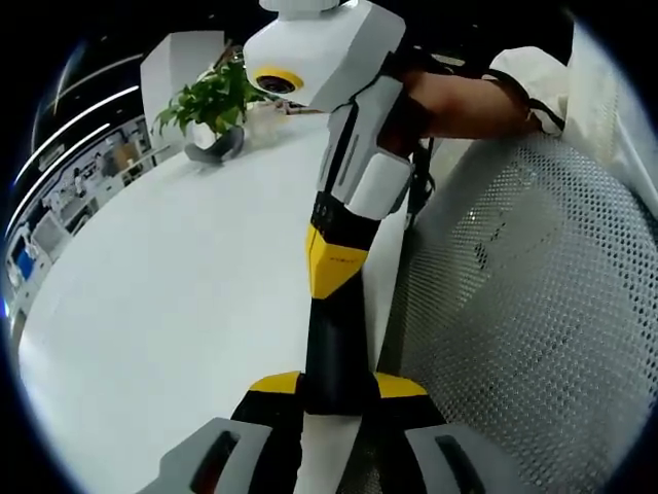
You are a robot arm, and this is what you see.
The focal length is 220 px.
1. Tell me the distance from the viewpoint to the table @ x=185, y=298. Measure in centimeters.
16.9 cm
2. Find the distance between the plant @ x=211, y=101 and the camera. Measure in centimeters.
38.0 cm
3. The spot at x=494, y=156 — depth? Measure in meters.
0.126 m
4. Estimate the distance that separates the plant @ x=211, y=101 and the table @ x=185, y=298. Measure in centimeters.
55.2 cm
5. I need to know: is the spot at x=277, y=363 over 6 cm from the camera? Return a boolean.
true
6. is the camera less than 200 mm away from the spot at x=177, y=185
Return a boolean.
false
